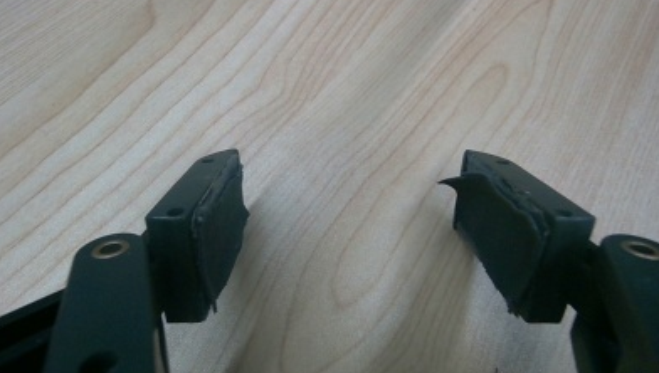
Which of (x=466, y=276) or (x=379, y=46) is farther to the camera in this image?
(x=379, y=46)

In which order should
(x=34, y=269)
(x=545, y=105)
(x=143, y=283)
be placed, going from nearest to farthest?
1. (x=143, y=283)
2. (x=34, y=269)
3. (x=545, y=105)

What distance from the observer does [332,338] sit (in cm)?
9.2

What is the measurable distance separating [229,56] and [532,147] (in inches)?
4.30

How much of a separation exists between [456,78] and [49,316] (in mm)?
131

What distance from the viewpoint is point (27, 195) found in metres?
0.108

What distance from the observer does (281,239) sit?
10.3cm

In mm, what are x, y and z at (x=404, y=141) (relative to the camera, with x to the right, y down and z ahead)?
(24, -14, 118)

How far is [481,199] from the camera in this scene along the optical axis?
85 millimetres

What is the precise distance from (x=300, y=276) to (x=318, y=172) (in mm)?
32

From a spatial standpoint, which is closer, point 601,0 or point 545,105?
point 545,105

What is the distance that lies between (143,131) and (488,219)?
106 millimetres

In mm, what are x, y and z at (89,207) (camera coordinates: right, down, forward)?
(-71, 6, 107)

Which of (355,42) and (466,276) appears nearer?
(466,276)

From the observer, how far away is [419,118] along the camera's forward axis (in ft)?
0.402

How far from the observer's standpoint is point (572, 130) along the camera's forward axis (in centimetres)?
12.2

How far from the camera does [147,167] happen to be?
0.369ft

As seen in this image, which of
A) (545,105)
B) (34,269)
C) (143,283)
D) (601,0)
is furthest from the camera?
(601,0)

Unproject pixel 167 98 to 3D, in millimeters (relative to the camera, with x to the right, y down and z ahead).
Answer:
(-56, -31, 124)

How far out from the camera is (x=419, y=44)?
0.452ft

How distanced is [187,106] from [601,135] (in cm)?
13.8

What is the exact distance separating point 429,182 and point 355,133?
0.028 meters

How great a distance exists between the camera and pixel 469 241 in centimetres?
10.2
